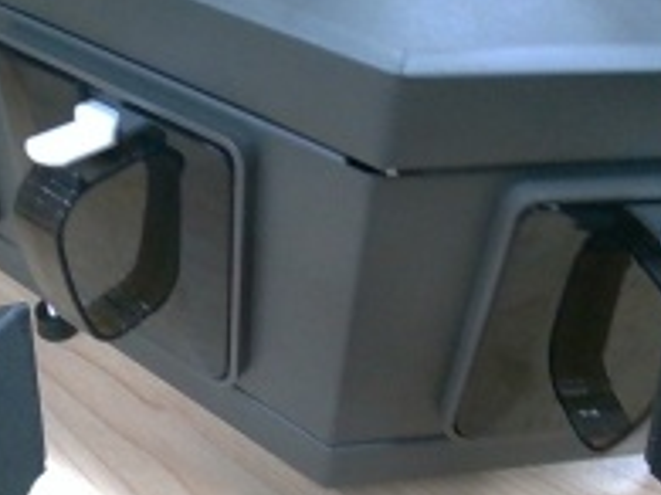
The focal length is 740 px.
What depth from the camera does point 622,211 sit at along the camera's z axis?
15.1 cm

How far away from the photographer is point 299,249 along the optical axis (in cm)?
16.2

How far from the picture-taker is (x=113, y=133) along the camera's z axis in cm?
16.4

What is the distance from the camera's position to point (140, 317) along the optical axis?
0.597 feet

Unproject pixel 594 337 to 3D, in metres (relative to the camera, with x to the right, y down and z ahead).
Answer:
(0.057, 0.020, 0.163)

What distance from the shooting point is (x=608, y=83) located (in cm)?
14.2

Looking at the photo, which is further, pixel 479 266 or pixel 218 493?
pixel 218 493

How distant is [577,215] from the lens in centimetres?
15.0

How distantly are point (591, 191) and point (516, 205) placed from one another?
0.015m

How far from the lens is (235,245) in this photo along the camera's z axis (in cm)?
17.1

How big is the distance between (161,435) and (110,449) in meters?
0.017

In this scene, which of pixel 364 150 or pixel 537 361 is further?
pixel 537 361

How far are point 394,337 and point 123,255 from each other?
66mm

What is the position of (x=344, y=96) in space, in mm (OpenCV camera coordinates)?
(2, -28, 139)

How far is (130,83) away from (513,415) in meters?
0.124

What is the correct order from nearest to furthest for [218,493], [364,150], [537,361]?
[364,150] → [537,361] → [218,493]

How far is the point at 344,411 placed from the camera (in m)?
0.181

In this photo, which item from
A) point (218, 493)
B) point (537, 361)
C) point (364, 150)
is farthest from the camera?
point (218, 493)

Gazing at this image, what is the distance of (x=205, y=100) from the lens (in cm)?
15.9

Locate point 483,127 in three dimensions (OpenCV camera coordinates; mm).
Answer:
(28, -22, 141)

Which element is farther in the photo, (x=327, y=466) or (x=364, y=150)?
(x=327, y=466)

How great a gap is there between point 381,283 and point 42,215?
0.072 meters

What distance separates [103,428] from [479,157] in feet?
0.512
